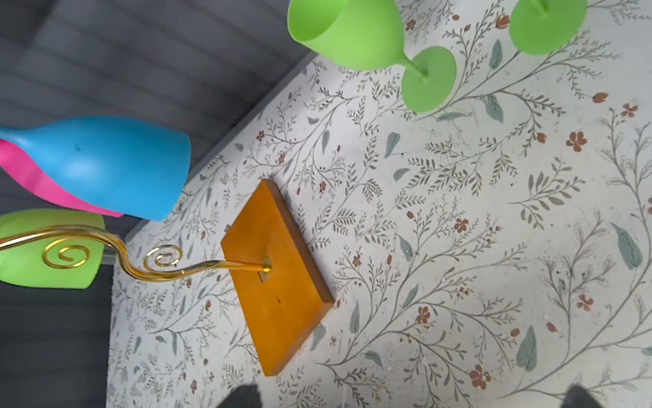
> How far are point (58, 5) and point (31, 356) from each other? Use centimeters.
Approx. 61.7 cm.
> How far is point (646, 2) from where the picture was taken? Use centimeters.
Approx. 29.1 cm.
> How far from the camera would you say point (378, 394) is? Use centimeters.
Approx. 43.2 cm.
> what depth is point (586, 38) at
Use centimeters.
Approx. 32.5 cm.
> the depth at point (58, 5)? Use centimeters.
Approx. 55.8 cm.
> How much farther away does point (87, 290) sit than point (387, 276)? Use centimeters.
Approx. 55.9 cm.
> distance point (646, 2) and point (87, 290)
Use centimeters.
Approx. 108.4 cm.
